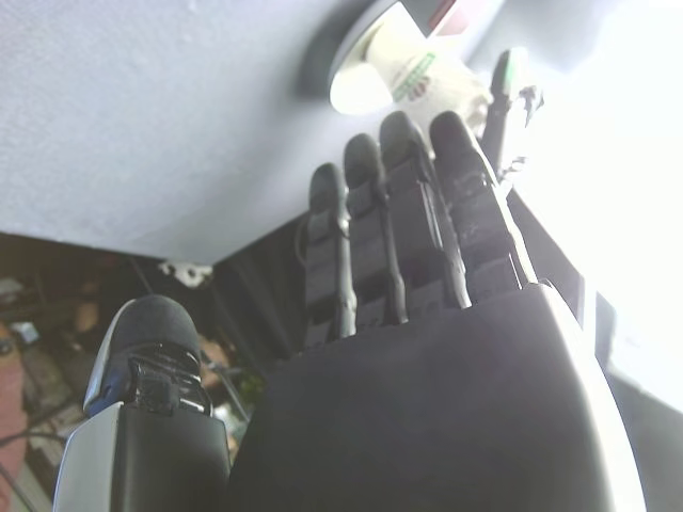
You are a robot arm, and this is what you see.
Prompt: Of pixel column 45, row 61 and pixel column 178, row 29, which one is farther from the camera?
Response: pixel column 178, row 29

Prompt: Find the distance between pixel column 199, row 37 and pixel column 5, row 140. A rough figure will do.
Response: 140 mm

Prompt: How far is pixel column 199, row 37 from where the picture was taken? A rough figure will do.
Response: 242 mm

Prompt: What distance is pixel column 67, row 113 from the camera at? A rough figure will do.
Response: 228 mm

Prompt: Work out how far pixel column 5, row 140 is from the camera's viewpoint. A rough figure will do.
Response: 215 mm

